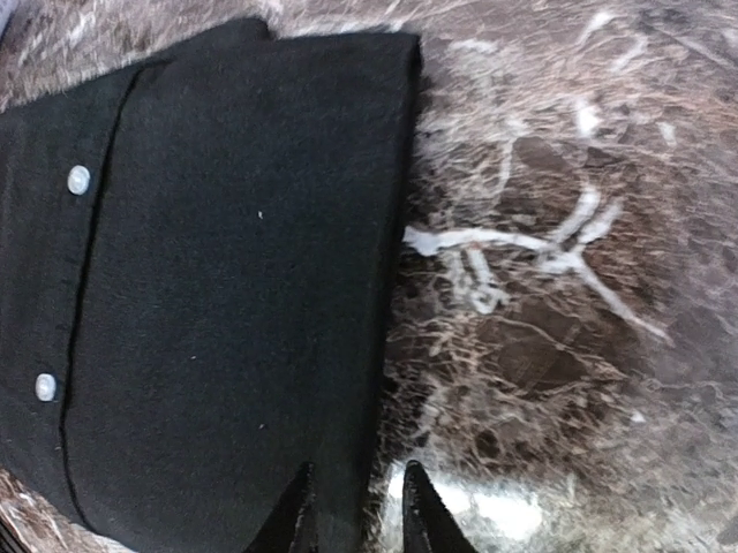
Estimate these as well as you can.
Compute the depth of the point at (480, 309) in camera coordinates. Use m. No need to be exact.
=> Around 0.12 meters
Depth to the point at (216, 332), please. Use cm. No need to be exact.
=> Around 14 centimeters
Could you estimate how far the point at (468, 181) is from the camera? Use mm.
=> Around 121 millimeters
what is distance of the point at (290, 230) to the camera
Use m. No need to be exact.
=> Around 0.13 meters
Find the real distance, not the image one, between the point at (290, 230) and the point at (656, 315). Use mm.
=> Around 126 millimeters
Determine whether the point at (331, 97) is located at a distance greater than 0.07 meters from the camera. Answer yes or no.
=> Yes
